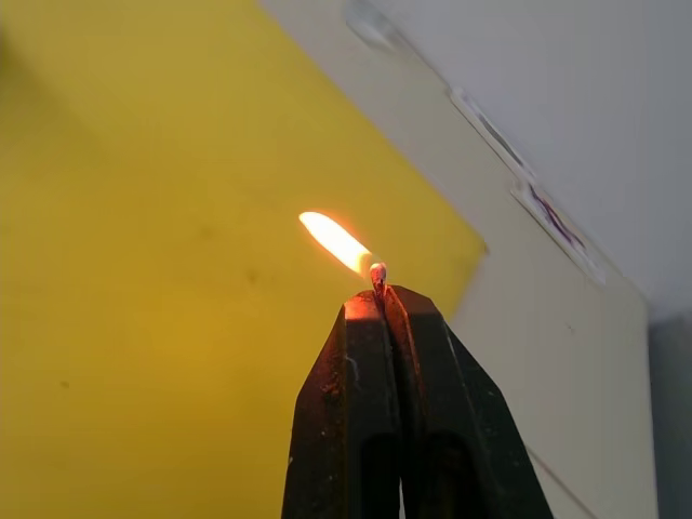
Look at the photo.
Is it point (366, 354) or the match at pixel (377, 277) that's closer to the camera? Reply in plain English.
Between point (366, 354) and the match at pixel (377, 277), the lens is nearest to point (366, 354).
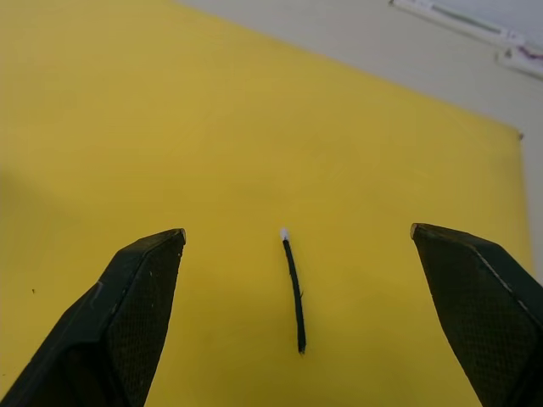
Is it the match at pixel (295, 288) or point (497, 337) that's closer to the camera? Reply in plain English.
Between the match at pixel (295, 288) and point (497, 337), the lens is nearest to point (497, 337).
